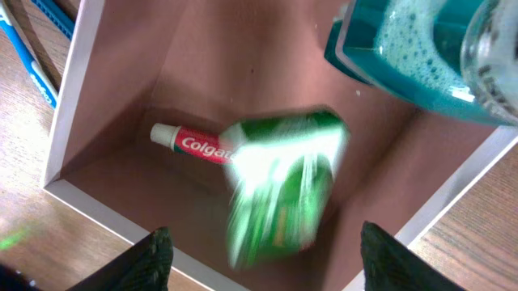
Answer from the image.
### Is the pointing axis of your fingers within 3.1cm of the toothpaste tube at pixel (186, 141)?
A. Yes B. No
B.

### Do we move right or left to line up with the blue-and-white toothbrush at pixel (42, 82)?
A. left B. right
A.

### How much farther forward along the tool axis is the toothpaste tube at pixel (186, 141) than the fingertips?
A. 6.8cm B. 12.2cm
B.

### how far do the fingers have to go forward to get to the blue-and-white toothbrush at pixel (42, 82)
A. 9.8cm B. 16.4cm
B.

### you need to point at the blue-and-white toothbrush at pixel (42, 82) - up or down in your camera picture?
A. up B. down
A.

